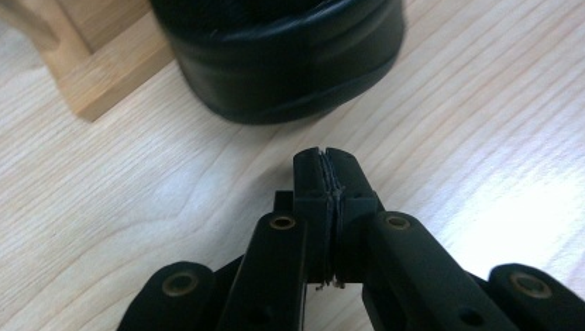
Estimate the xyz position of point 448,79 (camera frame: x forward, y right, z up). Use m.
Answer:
(0.125, 0.064, 0.035)

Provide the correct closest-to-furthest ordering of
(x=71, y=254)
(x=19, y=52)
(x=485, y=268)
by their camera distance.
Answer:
(x=485, y=268)
(x=71, y=254)
(x=19, y=52)

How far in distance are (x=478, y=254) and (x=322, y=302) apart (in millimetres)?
59

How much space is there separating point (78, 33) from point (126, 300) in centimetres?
12.3

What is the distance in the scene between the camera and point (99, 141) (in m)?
0.138

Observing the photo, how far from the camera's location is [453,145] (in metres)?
0.119

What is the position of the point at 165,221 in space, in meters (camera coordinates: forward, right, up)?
(0.126, -0.053, -0.023)

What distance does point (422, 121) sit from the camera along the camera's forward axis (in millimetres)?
122

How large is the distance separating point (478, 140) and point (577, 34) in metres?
0.060

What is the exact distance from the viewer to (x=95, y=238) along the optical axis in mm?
128

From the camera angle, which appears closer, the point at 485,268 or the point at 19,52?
the point at 485,268

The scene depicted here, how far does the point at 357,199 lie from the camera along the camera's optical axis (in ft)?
0.250

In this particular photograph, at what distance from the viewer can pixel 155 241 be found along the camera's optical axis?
12.5cm

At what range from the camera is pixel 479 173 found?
0.115 meters

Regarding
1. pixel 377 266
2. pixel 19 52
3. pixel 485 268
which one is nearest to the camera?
pixel 377 266

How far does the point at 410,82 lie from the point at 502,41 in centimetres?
4.1

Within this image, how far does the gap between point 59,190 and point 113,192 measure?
1.04 inches

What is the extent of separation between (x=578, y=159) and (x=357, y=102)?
84 mm

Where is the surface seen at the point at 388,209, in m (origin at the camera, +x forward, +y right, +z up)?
(0.116, 0.037, -0.017)

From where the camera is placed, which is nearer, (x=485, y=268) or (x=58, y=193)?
(x=485, y=268)

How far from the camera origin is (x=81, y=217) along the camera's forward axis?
0.131 meters

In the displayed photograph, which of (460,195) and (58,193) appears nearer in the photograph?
(460,195)

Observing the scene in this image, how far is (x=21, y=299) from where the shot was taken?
4.98 inches
